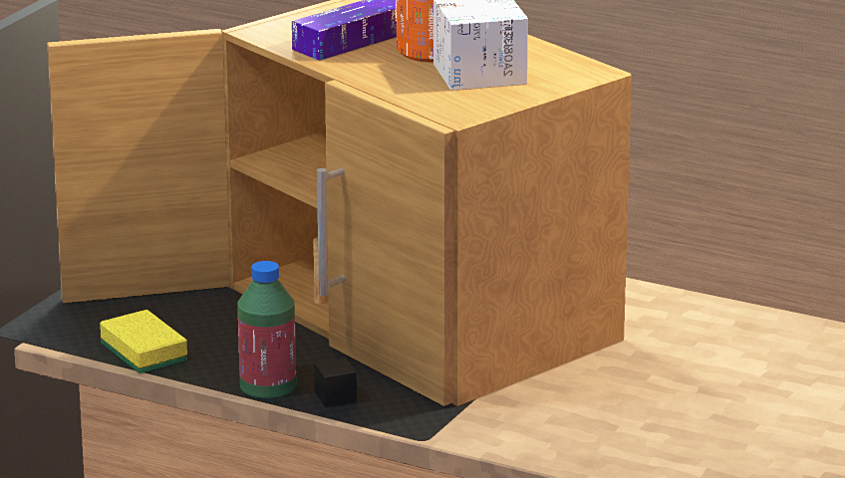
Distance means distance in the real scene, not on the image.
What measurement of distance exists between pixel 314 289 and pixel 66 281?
0.297 meters

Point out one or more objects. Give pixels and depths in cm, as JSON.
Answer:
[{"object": "bottle", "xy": [266, 335], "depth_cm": 324.7}, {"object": "box", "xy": [345, 28], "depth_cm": 333.6}]

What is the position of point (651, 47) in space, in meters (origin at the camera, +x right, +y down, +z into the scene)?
(0.498, -0.418, 6.372)

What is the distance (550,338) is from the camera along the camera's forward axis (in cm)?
332.7

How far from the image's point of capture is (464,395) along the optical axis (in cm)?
326.2

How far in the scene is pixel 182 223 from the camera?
3498 millimetres

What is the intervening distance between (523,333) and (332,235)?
24.5 centimetres

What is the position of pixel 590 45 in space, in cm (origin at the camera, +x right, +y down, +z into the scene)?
(36.6, -42.3, 638.4)

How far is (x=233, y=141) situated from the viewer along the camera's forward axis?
11.386ft

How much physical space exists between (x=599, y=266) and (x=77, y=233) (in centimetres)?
62.6

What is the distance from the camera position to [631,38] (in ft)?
21.077

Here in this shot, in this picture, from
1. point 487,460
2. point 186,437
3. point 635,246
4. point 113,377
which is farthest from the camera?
point 635,246

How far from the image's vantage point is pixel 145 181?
3.466m

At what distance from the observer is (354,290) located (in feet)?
10.912

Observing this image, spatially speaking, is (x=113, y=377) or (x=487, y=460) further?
(x=113, y=377)

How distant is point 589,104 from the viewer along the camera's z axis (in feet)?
10.660

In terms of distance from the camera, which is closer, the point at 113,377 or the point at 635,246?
the point at 113,377

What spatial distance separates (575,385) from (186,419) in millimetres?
1563
